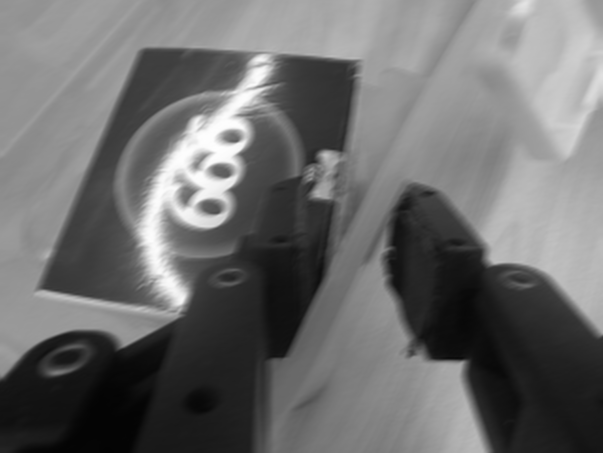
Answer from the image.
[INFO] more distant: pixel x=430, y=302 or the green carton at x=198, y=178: green carton at x=198, y=178
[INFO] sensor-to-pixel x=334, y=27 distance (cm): 23.5
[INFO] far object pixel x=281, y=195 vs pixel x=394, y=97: pixel x=394, y=97
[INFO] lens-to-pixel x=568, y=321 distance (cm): 6.1
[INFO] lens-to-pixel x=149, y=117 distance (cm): 11.7
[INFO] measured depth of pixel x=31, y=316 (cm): 20.2
